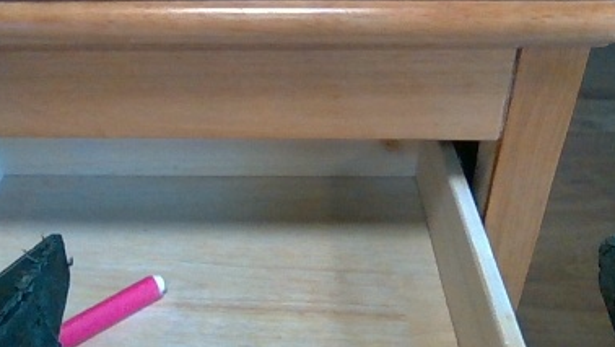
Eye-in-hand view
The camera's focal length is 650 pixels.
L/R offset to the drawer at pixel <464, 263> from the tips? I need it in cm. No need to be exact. right 10 cm
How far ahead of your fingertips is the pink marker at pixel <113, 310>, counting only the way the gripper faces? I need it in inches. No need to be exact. 8 in
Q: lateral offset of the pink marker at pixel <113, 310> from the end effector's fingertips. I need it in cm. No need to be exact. left 11 cm
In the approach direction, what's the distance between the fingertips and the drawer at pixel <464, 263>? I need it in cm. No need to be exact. 20 cm
